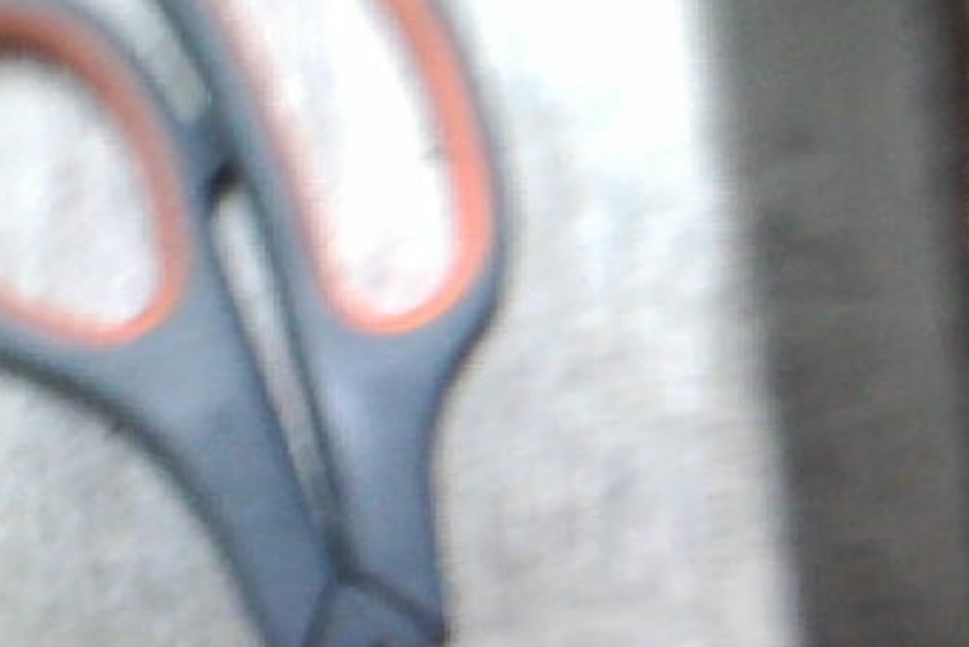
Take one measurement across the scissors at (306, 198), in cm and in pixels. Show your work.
True span ≈ 6.9 cm
Opposite edges: (91, 406), (459, 53)
Span in pixels = √((459 − 91)² + (406 − 53)²) = 510 px
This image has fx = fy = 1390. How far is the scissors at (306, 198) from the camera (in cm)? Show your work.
Depth = focal length × true span / span in pixels = 1390 × 6.9 / 510 = 18.8 cm
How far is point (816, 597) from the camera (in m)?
0.212
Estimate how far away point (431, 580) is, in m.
0.186
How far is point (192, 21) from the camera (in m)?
0.180
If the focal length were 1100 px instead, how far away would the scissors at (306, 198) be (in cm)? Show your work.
Depth = focal length × true span / span in pixels = 1100 × 6.9 / 510 = 14.9 cm
